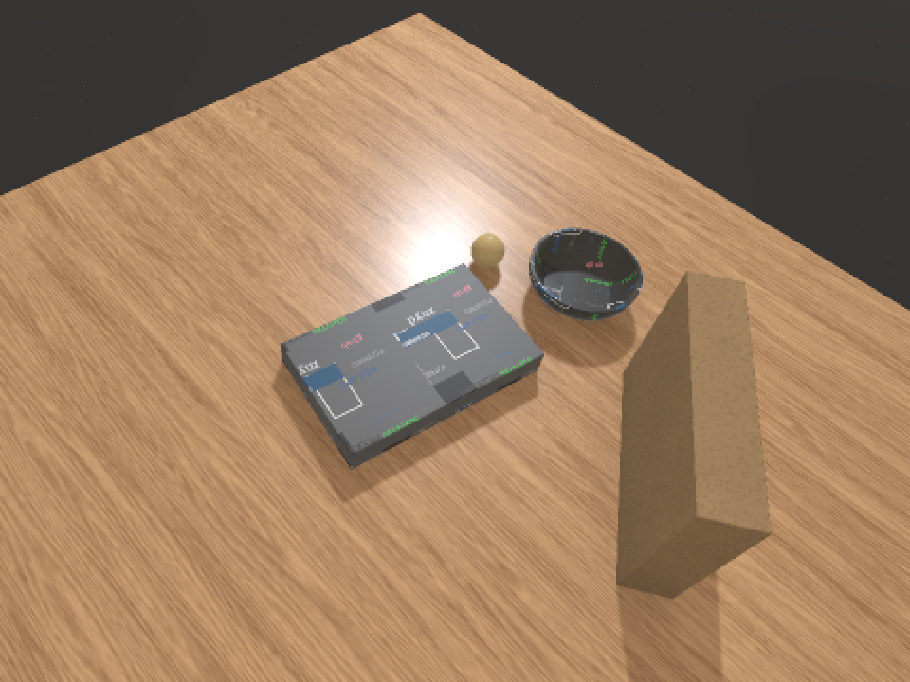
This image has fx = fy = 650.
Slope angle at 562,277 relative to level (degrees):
0
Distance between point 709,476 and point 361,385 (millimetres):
316
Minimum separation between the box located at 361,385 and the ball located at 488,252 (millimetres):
26
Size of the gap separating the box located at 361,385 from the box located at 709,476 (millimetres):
91
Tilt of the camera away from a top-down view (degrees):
37
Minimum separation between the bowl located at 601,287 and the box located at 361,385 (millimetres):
47
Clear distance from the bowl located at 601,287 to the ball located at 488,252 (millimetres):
31
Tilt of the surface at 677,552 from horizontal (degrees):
90
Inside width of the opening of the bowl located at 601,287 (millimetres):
119
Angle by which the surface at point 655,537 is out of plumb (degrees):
0
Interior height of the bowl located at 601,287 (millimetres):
35
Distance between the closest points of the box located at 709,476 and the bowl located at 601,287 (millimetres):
53
